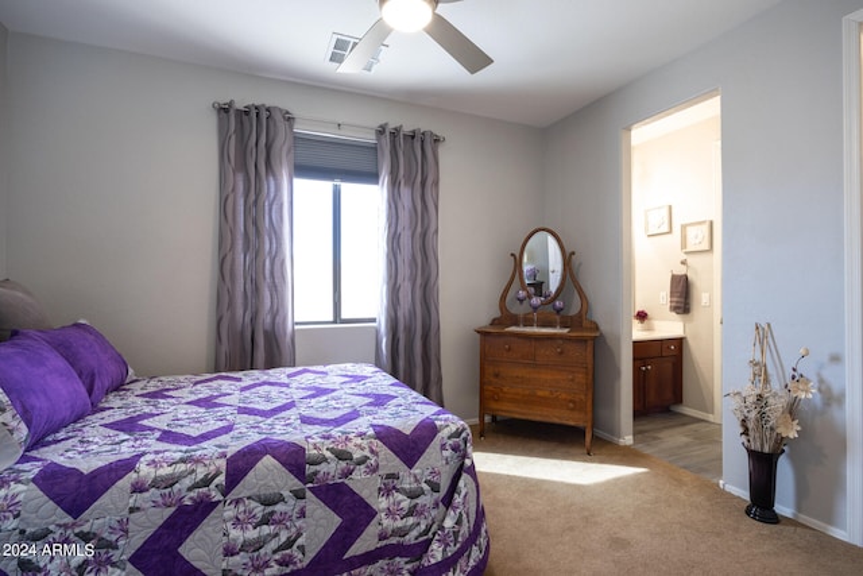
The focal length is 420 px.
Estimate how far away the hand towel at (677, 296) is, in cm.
406.2
